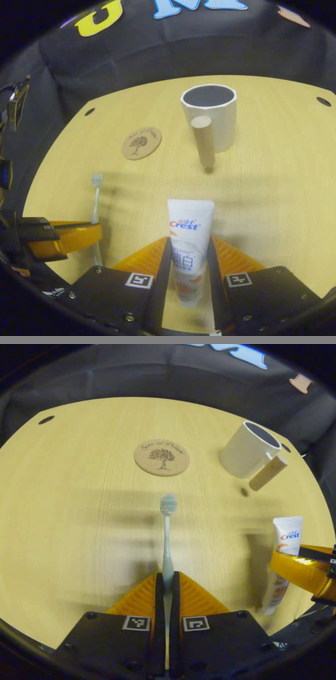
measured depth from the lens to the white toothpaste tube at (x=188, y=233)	10.8 cm.
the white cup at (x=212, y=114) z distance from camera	16.4 cm.
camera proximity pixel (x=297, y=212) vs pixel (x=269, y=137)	Pixel (x=297, y=212).
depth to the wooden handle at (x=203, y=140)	15.5 cm.
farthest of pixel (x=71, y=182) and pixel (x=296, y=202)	Pixel (x=71, y=182).
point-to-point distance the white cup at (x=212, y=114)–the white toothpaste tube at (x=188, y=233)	14.9 cm.
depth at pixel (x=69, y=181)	32.2 cm.
